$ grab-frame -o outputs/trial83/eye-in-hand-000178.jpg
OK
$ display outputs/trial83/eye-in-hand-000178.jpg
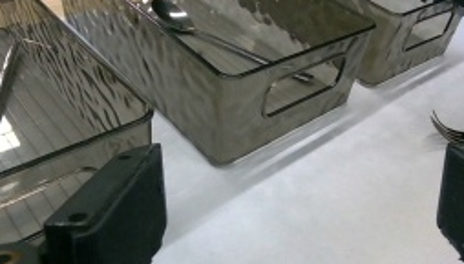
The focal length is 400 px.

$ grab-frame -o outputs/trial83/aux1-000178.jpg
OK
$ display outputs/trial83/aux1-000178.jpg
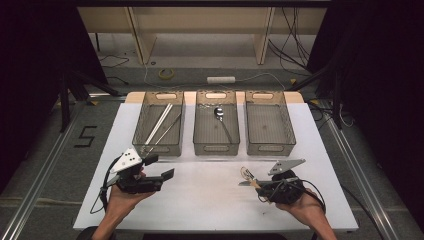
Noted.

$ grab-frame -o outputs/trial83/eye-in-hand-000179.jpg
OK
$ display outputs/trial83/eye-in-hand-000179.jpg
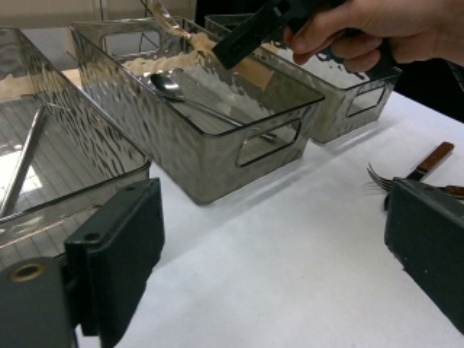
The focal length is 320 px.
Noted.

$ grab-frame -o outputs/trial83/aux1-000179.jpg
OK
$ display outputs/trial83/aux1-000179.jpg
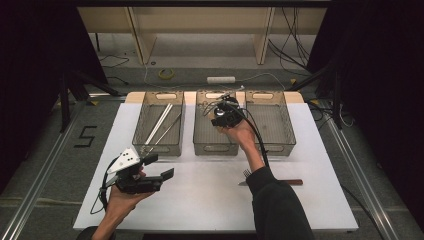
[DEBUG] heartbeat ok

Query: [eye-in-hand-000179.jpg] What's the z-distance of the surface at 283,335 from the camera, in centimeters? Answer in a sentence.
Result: I'd estimate 20.4 cm.
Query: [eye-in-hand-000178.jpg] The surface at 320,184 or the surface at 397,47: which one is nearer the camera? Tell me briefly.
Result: The surface at 320,184, by the look of it.
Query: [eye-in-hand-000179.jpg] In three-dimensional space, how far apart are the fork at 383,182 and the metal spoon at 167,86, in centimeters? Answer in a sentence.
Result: It's about 28.8 cm.
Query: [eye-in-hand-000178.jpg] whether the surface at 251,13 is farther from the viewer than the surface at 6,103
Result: Yes
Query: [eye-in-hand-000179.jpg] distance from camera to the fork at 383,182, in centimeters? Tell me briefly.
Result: Roughly 34.3 cm from the viewpoint.
